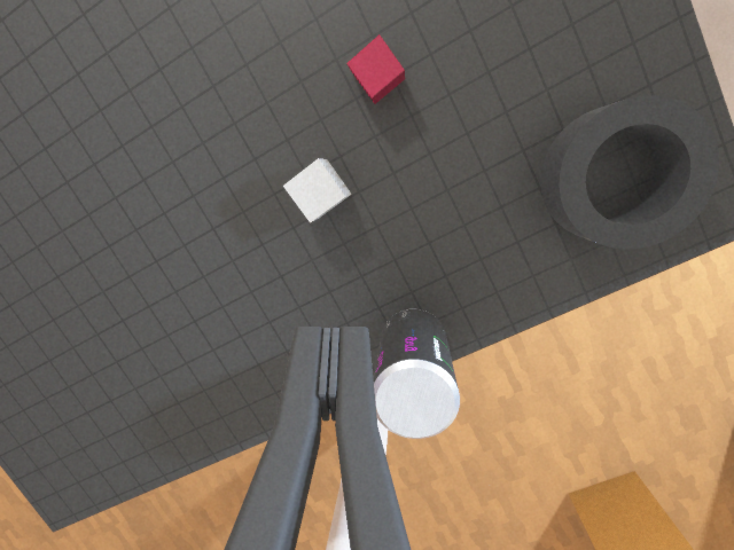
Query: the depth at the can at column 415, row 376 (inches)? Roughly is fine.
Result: The camera is 12 inches from the can at column 415, row 376.
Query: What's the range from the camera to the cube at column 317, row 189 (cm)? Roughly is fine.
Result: About 36 centimeters from the camera.
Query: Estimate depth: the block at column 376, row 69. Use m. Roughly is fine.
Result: The depth is 0.33 meters.
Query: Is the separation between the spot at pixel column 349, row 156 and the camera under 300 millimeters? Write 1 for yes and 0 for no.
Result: 0
